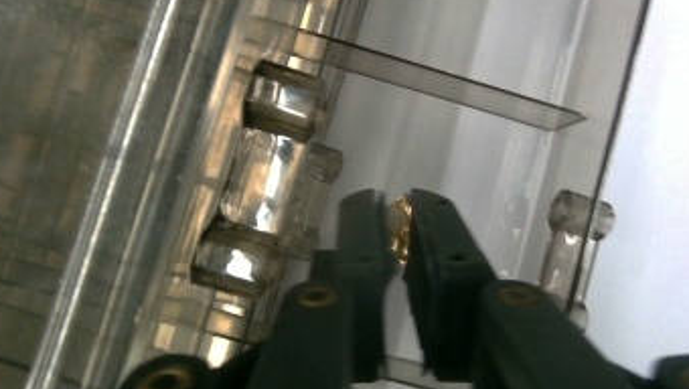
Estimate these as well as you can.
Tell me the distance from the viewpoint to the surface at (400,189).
Its depth is about 0.150 m.
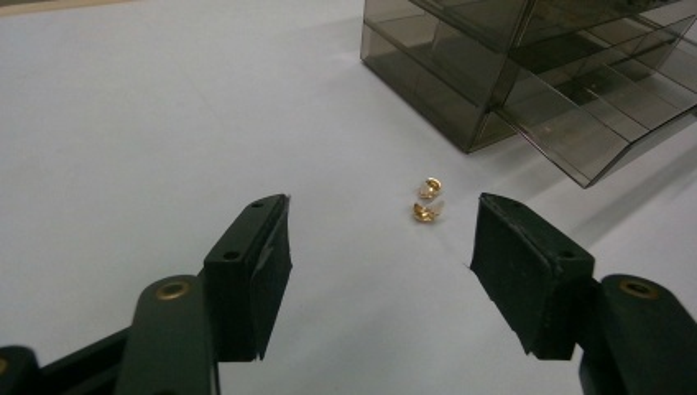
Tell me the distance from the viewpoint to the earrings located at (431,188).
Its depth is about 0.207 m.
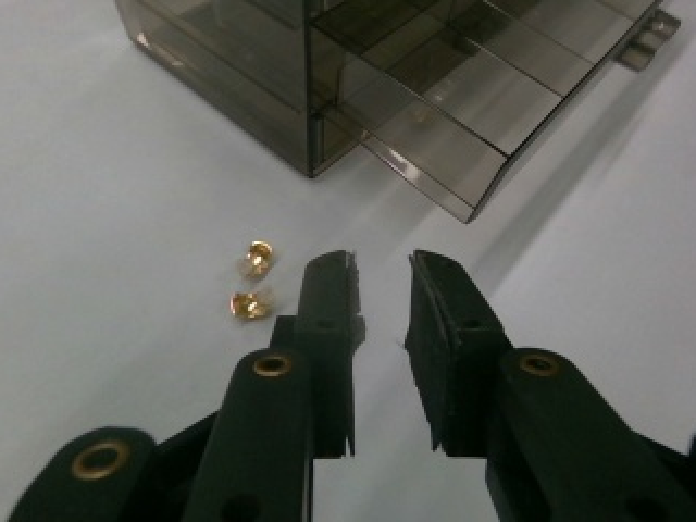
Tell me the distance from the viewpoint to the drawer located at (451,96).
Its depth is about 0.232 m.
